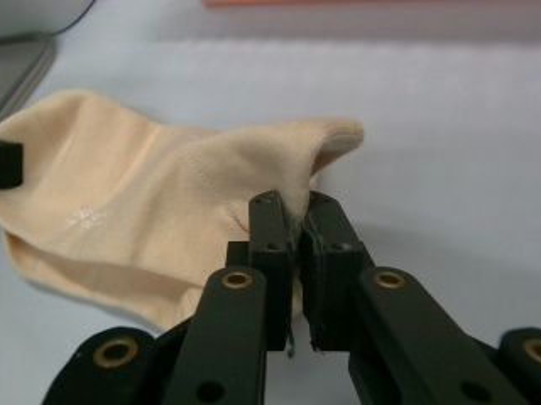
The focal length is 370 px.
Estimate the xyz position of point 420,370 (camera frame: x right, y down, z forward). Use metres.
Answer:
(0.020, 0.023, 0.050)

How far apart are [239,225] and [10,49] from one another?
0.30m

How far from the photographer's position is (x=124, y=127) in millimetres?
178

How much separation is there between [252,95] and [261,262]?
0.403 feet

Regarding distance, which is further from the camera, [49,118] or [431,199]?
[49,118]

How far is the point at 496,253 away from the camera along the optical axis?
11.0 centimetres

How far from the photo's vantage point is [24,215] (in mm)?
167

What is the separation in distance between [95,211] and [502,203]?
0.16 meters

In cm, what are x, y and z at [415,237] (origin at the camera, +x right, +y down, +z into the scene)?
(4.7, 1.1, 12.0)

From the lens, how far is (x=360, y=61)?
0.555ft

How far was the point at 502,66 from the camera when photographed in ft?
0.47

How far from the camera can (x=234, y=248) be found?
0.09 m

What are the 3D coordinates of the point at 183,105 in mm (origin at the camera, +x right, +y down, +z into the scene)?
(-46, -52, 193)

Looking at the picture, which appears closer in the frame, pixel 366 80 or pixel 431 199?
pixel 431 199

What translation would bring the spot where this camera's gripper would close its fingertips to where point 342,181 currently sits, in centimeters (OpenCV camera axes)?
(2.1, -1.4, 2.7)

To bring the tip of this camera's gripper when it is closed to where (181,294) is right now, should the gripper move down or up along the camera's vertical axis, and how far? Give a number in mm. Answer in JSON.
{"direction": "down", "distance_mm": 24}

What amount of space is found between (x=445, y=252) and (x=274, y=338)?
0.215ft

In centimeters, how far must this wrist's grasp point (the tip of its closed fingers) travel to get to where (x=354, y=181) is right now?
3.8

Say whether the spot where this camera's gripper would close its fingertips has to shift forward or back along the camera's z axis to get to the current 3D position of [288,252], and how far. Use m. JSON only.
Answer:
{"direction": "back", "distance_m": 0.034}

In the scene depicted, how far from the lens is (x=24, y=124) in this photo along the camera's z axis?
0.17 m

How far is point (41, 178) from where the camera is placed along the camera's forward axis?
0.584 feet

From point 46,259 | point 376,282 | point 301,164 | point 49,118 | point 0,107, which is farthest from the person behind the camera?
point 0,107

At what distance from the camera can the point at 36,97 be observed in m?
0.25

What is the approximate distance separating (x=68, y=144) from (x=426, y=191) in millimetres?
165

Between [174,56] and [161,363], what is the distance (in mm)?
203

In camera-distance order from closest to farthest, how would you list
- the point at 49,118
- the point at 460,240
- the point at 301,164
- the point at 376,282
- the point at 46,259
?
the point at 376,282 → the point at 301,164 → the point at 460,240 → the point at 46,259 → the point at 49,118

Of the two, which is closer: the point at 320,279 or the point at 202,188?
the point at 320,279
